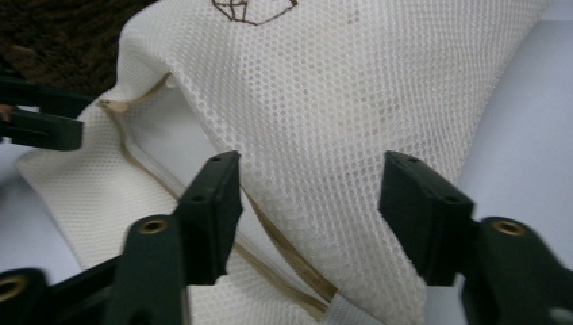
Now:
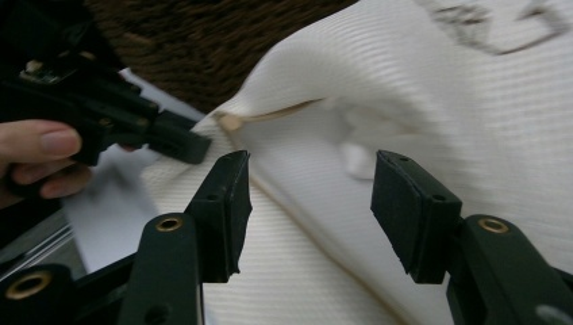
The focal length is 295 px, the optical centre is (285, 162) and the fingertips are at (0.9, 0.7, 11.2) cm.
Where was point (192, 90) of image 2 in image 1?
[83, 91]
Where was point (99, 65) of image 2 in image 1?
out of view
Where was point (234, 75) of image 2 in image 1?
[113, 72]
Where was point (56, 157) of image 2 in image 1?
out of view
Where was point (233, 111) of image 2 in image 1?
[115, 99]
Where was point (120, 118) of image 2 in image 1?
out of view
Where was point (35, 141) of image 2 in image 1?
out of view
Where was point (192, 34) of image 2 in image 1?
[57, 37]
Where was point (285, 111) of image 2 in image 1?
[151, 93]
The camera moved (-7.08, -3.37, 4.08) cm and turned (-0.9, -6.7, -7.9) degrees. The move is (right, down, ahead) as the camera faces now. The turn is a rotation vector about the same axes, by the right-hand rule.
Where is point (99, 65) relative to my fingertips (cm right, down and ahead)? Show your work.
In image 1: out of view, so can't triangulate
Depth by eye ≈ 20.6 cm
Right of the camera ≈ -13.2 cm
Down from the camera ≈ -6.8 cm
From the fingertips = (right, down, depth) - fingertips = (-13.2, -6.8, 20.6) - (0.9, 0.7, 11.2) = (-14.1, -7.5, 9.4) cm
Is that point where the fingertips would close? no
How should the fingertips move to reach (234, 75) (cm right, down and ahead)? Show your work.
In image 1: (113, 72)
Lens distortion: small
Corrected for the turn = (113, 72) rotated by (0.9, 6.7, 7.9) degrees = (169, 53)
Shift in x = 169 - 234 = -65 px
Pixels from centre = 169 - 285 = -116 px
Depth = (focal length × move right - pixels from centre × move ahead) / shift = (295 × (-7.08) - (-116) × 4.08) / (-65) = (-2088.6 - (-473.28)) / (-65) = -1615.32 / (-65) = 24.9 cm
Right of the camera = (x - centre x) × depth / focal length = (234 - 285) × 24.9 / 295 = -4.3 cm
Down from the camera = (y - centre y) × depth / focal length = (75 - 162) × 24.9 / 295 = -7.3 cm
From the fingertips = (right, down, depth) - fingertips = (-4.3, -7.3, 24.9) - (0.9, 0.7, 11.2) = (-5.2, -8.0, 13.7) cm
Is that point where the fingertips would close? no
